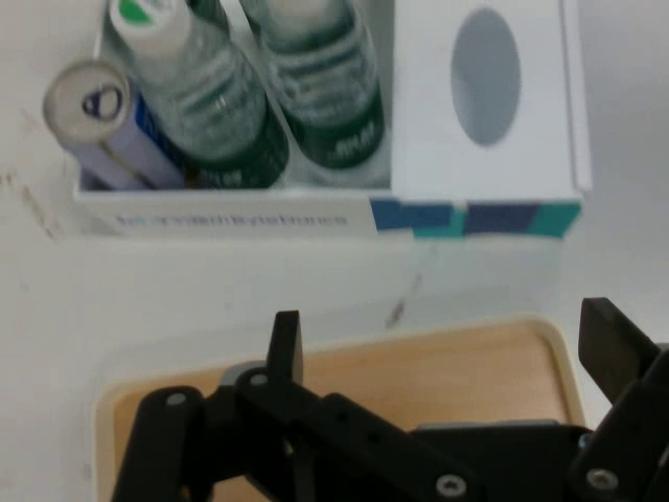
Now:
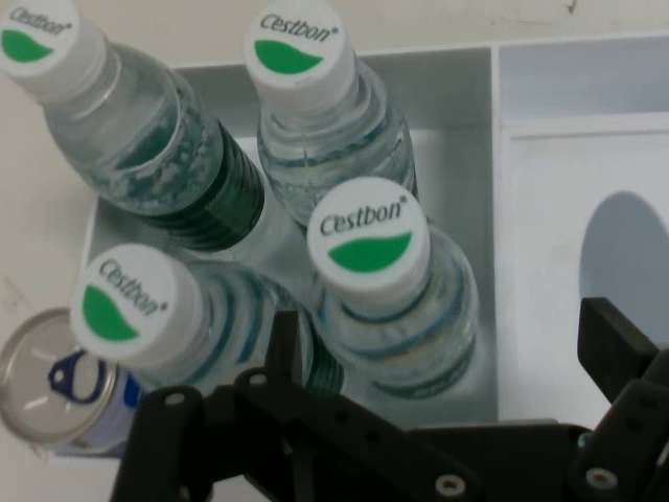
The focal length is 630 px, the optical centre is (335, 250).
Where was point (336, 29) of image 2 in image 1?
out of view
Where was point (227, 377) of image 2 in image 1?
[206, 87]
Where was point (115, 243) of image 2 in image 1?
[116, 58]
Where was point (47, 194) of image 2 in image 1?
[53, 45]
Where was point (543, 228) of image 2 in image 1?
[429, 34]
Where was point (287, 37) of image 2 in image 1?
out of view
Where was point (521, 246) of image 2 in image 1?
[413, 46]
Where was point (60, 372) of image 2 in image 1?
[90, 103]
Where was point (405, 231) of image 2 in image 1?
out of view
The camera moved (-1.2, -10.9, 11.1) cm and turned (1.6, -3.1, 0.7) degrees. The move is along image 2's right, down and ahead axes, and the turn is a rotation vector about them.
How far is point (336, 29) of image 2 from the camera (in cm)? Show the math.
Match in image 1: out of view, so can't triangulate
Depth by eye: about 17.7 cm
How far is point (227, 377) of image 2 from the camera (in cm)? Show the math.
Match in image 1: (206, 87)
Lens distortion: small
Without the rotation = (206, 87) rotated by (-1.6, 3.1, -0.7) degrees = (240, 108)
Disparity in y = 108 - 377 = -269 px
Pixels from centre = 108 - 250 = -142 px
Depth = (focal length * move down - pixels from centre * move ahead) / disparity = (630 * (-10.9) - (-142) * 11.1) / (-269) = (-6867 - (-1576.2)) / (-269) = -5290.8 / (-269) = 19.7 cm
